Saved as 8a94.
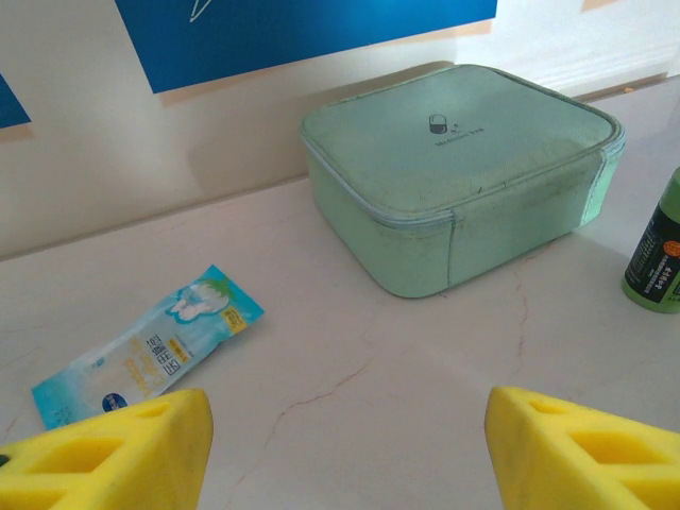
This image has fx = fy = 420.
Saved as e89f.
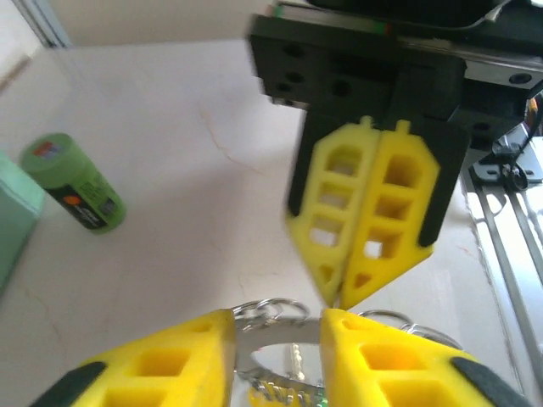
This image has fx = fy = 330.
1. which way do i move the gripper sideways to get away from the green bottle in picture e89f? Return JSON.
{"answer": "right"}
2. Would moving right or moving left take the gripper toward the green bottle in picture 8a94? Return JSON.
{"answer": "right"}
